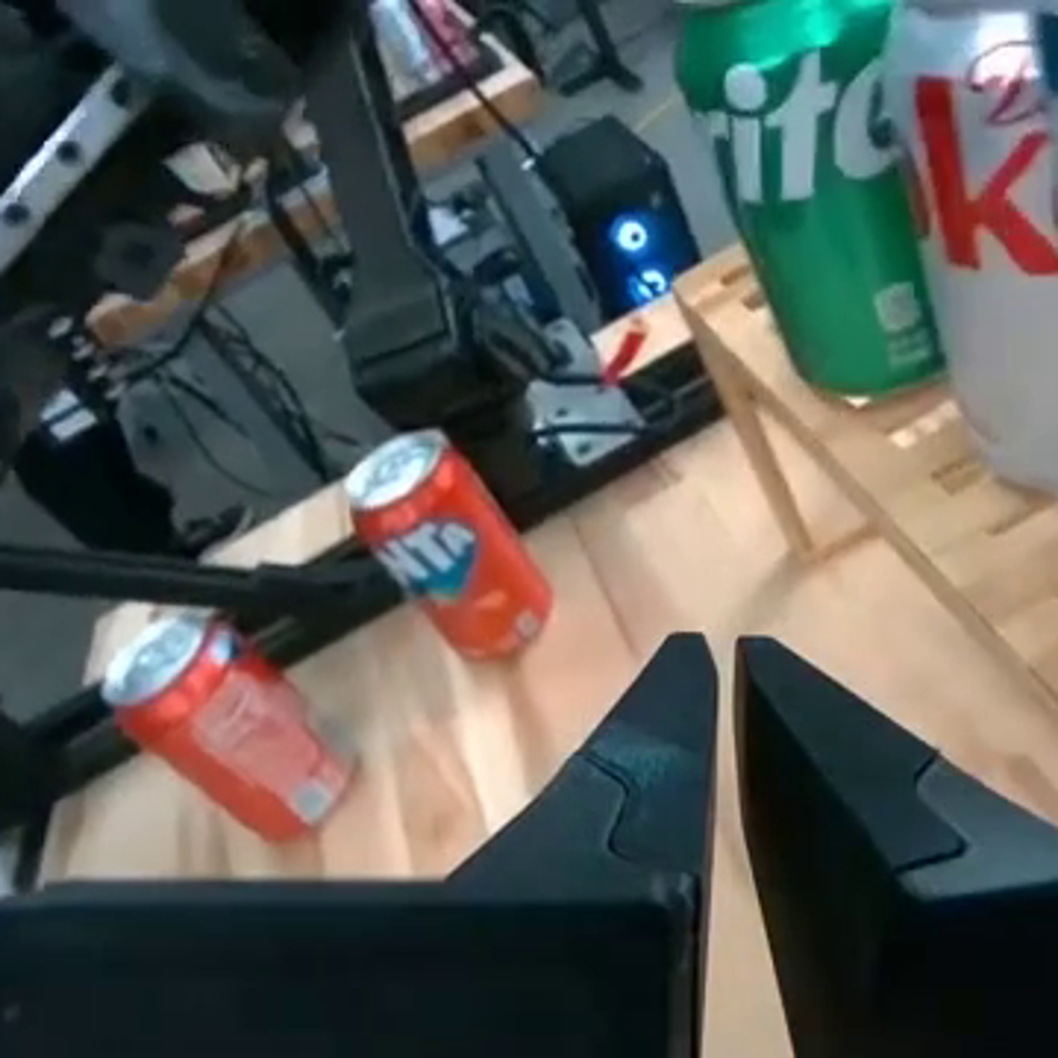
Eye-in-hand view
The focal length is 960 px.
### Width of the orange can at (436, 530) please.
Around 2.4 in

### Okay, and how long is the orange can at (436, 530)?
Around 5.1 in

